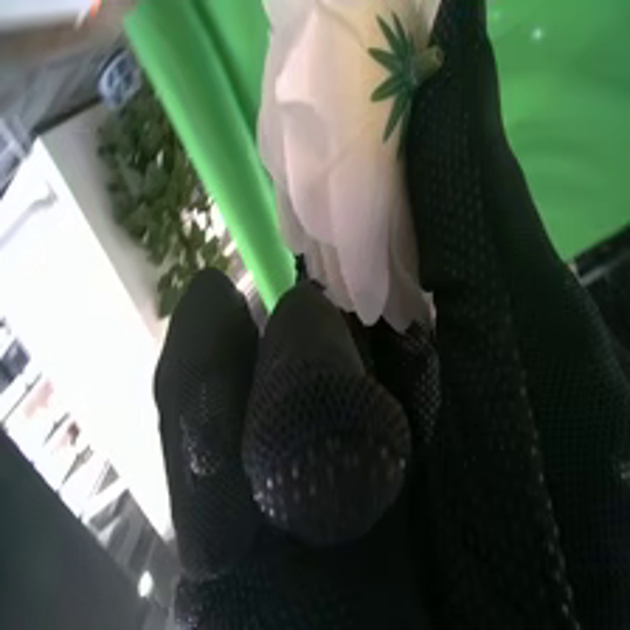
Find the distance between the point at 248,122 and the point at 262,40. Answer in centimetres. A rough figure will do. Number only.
17
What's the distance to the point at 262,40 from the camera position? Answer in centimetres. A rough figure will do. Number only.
108
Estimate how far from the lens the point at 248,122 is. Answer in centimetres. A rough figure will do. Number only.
118
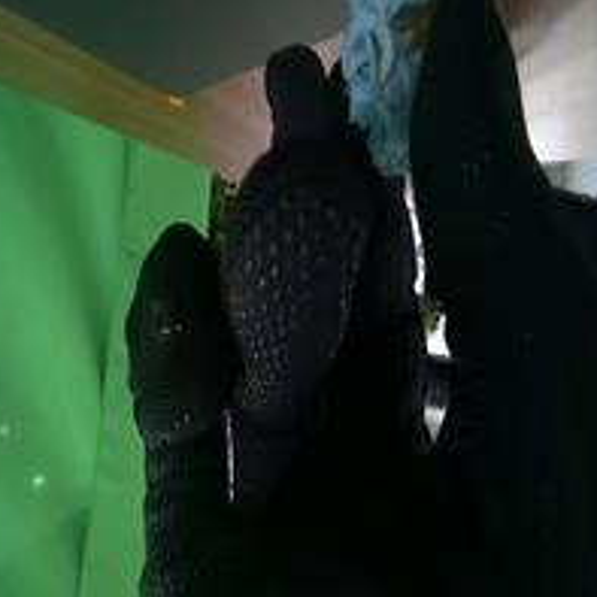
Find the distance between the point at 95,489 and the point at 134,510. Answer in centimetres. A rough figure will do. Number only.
13
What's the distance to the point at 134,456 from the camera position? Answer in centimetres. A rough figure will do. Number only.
96
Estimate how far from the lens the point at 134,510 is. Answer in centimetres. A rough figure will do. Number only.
96
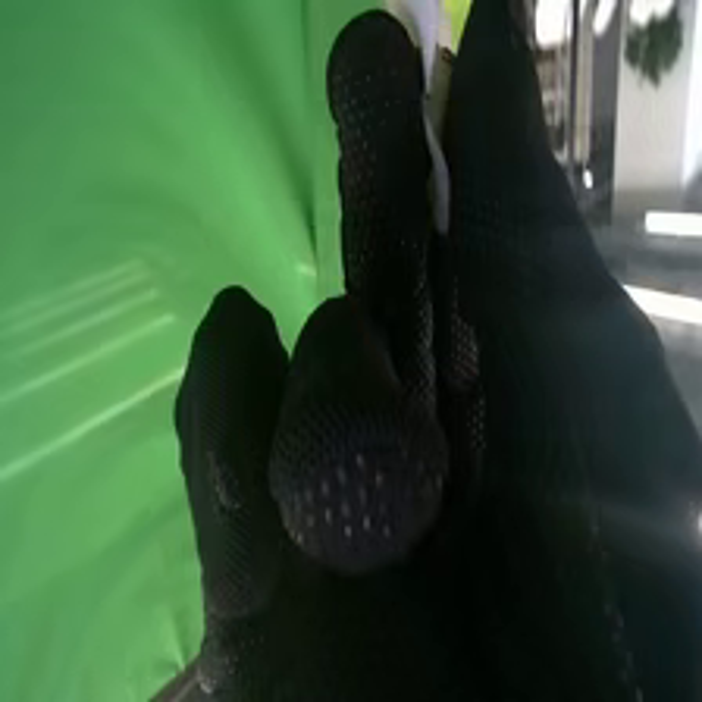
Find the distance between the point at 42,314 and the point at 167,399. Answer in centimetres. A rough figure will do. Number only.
26
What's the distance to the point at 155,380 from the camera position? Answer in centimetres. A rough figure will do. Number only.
86
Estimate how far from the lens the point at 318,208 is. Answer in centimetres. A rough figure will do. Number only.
108
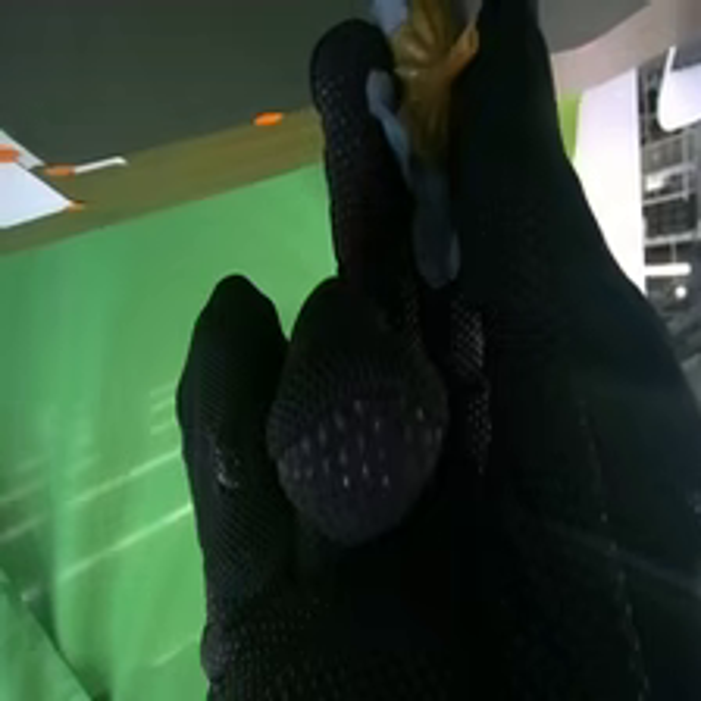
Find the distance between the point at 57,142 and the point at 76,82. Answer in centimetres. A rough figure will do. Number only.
4
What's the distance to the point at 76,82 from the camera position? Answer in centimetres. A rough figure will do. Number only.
13
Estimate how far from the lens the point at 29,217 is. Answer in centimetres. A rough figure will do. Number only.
21
